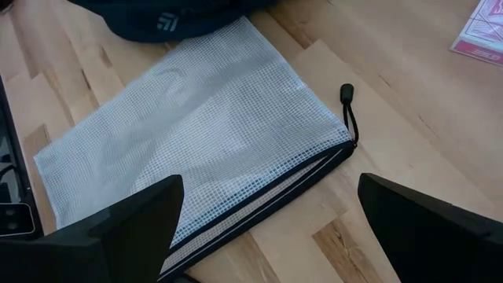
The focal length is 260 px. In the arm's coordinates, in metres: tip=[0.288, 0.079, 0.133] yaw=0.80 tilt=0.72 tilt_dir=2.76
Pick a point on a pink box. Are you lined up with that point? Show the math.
Pink box: pixel (479, 42)
Going straight down, the gripper lands at: (307, 204)
Gap right in the image ≈ 0.152 m
Gap up in the image ≈ 0.129 m
Image right, in the arm's axes = (cos(yaw), sin(yaw)) = (cos(0.80), sin(0.80)) = (0.697, 0.717)
Image up, in the arm's axes = (-sin(yaw), cos(yaw)) = (-0.717, 0.697)
Move = gap right × image right + gap up × image up = 0.152 × (0.697, 0.717) + 0.129 × (-0.717, 0.697) = (0.013, 0.199) m
Target = tip + move = (0.288, 0.079) + (0.013, 0.199) = (0.301, 0.278) m
Distance to move = √(0.013² + 0.199²) = 0.199 m
Lined up (within 0.02 m)? 0.199 ≥ 0.02, so no
